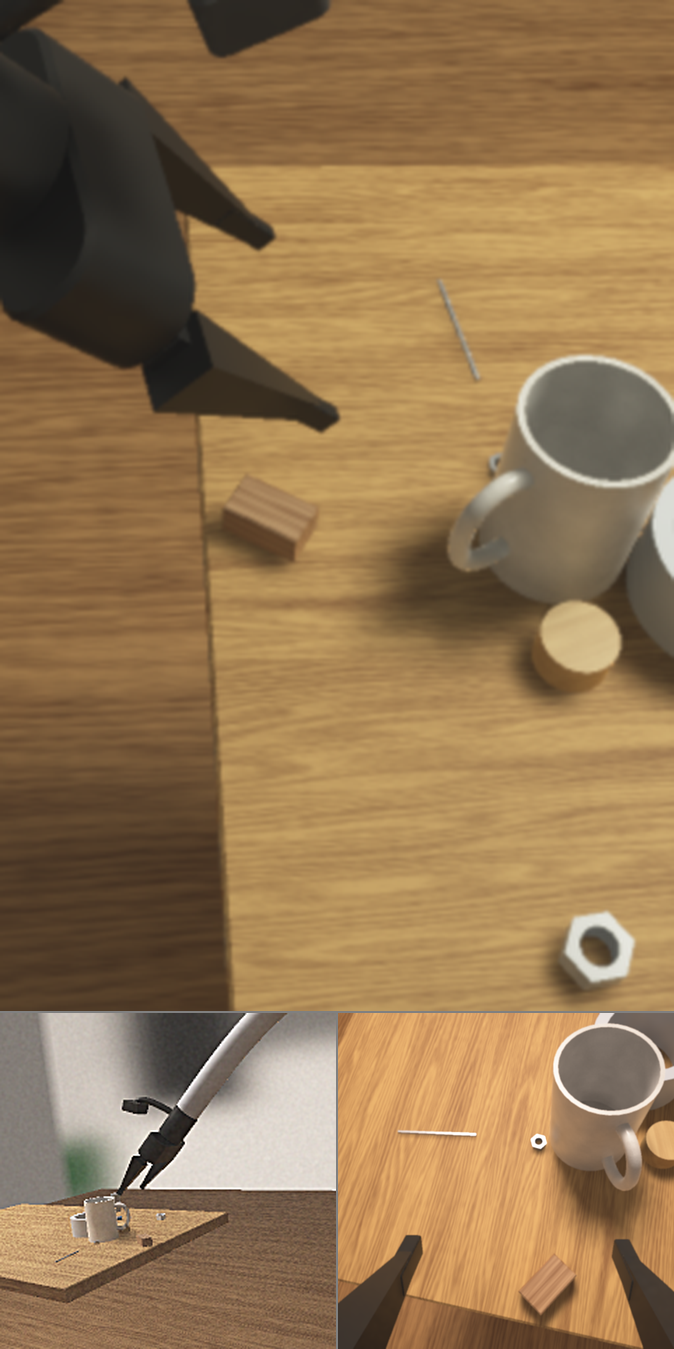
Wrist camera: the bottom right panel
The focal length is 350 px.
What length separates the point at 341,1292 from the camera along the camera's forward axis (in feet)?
3.495

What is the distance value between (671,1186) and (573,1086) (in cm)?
12.5

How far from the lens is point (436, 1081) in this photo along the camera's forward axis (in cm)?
36.1

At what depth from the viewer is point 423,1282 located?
0.961 ft

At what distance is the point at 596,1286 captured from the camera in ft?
0.915

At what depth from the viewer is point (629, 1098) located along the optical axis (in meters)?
0.293

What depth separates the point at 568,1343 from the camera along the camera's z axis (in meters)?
0.959

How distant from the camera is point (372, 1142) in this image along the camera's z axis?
34.3cm

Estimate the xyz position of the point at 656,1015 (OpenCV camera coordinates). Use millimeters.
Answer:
(143, -157, 323)

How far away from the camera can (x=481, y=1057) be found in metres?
0.366

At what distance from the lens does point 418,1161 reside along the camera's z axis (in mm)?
332

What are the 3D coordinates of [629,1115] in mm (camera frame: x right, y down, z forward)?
(81, -43, 223)

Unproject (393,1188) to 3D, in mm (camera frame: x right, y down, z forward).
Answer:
(-104, 7, 324)
